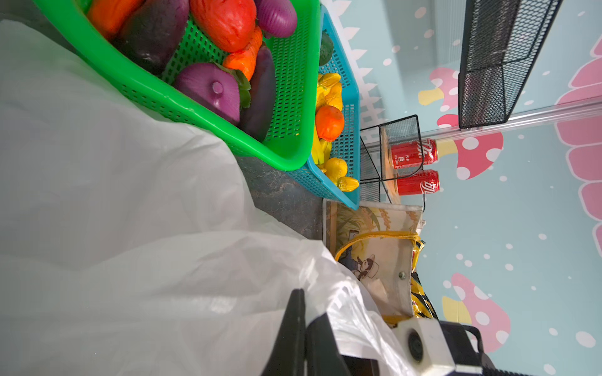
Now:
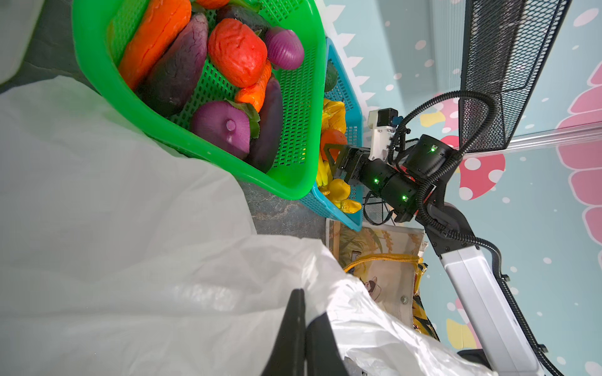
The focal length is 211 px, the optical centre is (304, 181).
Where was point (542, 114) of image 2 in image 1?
[542, 90]
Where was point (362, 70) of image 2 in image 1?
[359, 43]
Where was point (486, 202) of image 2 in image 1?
[483, 181]
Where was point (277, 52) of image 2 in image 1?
[267, 16]
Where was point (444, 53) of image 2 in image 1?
[444, 22]
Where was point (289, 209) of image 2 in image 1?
[284, 188]
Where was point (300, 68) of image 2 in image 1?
[293, 37]
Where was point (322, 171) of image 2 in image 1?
[318, 149]
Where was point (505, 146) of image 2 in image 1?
[506, 120]
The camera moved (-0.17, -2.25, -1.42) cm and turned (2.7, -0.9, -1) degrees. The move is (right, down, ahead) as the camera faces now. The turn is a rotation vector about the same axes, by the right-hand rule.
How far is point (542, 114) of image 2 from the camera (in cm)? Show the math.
Same point in image 1: (542, 90)
Lens distortion: small, but non-square pixels can throw off triangulation
Estimated depth ≈ 62.5 cm
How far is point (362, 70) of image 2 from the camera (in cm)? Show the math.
Same point in image 1: (359, 43)
Lens distortion: small, but non-square pixels can throw off triangulation
Estimated depth ≈ 53.9 cm
